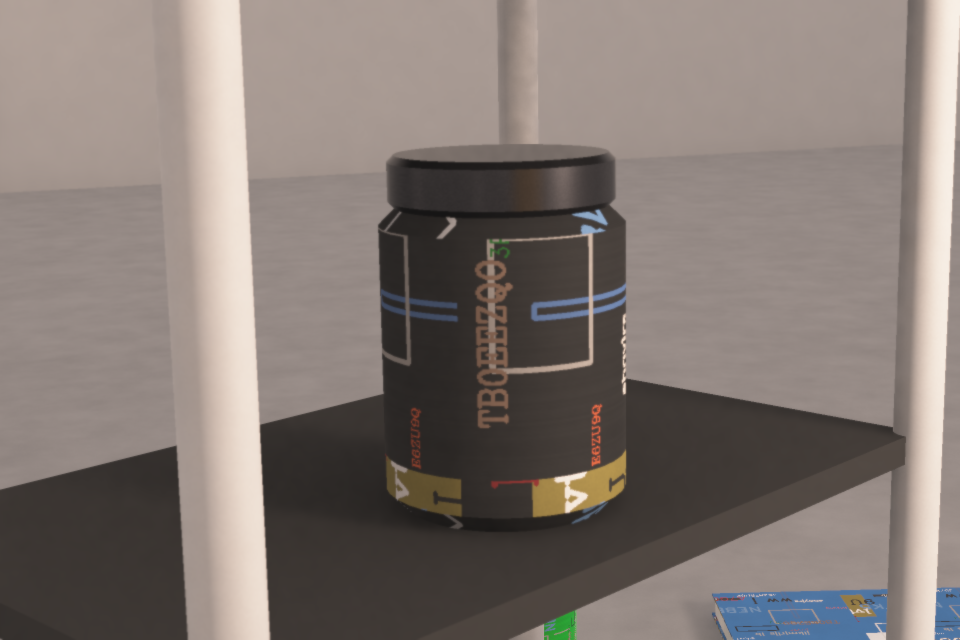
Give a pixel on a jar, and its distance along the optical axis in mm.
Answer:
(503, 335), 402 mm

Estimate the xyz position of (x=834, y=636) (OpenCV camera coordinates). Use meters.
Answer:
(0.180, 0.161, 0.767)

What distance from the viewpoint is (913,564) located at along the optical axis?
0.513 metres

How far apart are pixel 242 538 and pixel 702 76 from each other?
353.4 centimetres

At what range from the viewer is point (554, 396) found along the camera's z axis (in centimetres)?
40.7

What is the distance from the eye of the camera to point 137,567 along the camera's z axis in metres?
0.396

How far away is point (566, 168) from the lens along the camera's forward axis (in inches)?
15.79

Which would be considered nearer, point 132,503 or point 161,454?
point 132,503

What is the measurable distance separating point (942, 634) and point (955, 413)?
50.9 cm

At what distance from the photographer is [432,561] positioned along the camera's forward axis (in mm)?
397

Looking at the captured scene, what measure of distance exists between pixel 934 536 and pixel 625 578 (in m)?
0.161

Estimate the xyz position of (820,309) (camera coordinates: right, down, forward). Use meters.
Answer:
(0.385, -0.012, 1.706)

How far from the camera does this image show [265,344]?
1.572m

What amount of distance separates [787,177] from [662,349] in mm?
1751

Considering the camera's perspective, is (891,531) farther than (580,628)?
No

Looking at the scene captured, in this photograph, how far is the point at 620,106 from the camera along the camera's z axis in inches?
143.73

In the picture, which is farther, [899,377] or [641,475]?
[899,377]

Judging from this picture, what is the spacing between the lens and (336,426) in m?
0.534
